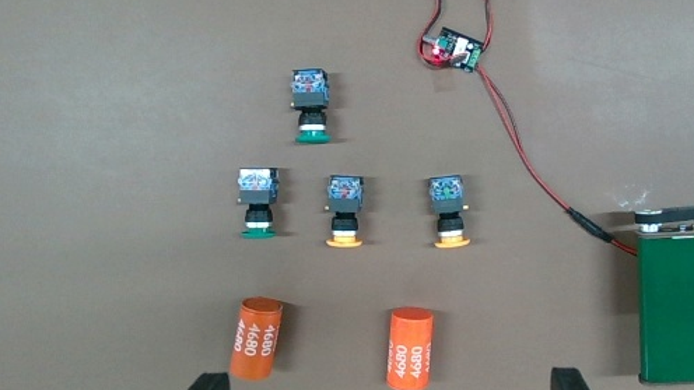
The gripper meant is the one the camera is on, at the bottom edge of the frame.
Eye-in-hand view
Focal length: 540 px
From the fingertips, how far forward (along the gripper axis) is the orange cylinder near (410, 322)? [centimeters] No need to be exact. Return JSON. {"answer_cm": 41}
